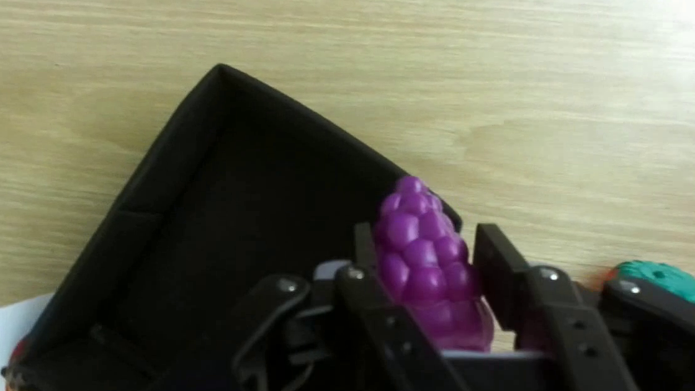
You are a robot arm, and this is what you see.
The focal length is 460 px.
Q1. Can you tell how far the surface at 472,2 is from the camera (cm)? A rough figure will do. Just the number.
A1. 27

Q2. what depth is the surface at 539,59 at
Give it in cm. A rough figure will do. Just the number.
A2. 27

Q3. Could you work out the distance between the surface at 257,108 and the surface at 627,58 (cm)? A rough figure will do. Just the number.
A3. 22

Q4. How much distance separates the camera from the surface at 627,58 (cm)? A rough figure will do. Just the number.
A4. 27

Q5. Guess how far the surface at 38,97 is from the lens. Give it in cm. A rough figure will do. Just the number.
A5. 26

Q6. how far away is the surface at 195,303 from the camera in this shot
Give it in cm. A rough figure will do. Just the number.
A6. 26

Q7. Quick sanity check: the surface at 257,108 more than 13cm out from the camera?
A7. Yep

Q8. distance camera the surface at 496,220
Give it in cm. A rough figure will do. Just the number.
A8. 27

